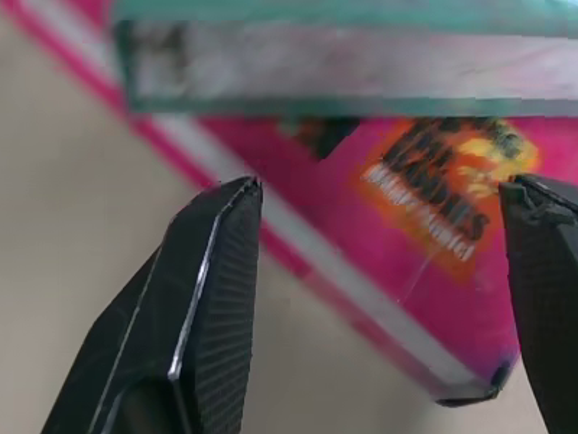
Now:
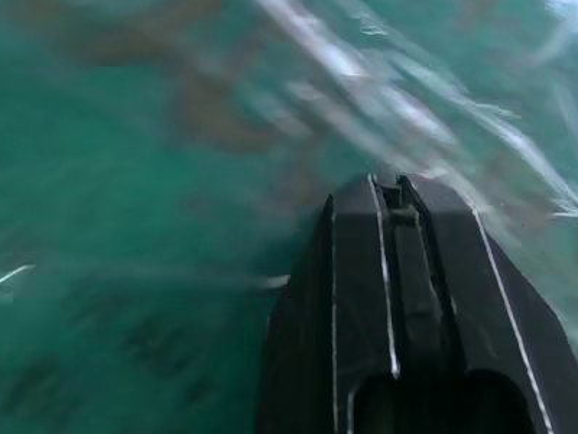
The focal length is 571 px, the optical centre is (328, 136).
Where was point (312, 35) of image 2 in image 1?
out of view
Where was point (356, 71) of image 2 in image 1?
out of view
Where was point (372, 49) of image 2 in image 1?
out of view
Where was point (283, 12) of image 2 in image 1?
out of view
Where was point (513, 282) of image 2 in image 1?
on the gripper
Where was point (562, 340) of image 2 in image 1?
on the gripper
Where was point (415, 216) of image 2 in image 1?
on the gripper
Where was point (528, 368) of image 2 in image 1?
on the gripper
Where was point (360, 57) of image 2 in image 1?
out of view
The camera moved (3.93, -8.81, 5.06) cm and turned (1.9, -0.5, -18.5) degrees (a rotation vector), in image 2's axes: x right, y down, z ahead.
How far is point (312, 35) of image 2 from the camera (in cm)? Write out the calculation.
Match in image 1: out of view, so can't triangulate
Depth ≈ 10.9 cm
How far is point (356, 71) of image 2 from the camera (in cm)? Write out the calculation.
Match in image 1: out of view, so can't triangulate
Depth ≈ 11.1 cm
